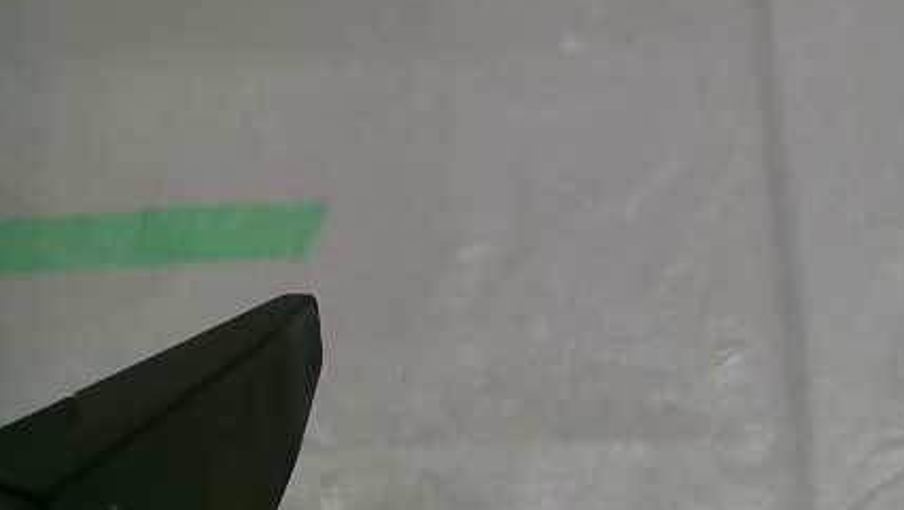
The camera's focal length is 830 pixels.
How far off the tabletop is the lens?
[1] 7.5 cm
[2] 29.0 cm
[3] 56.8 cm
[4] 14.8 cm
2
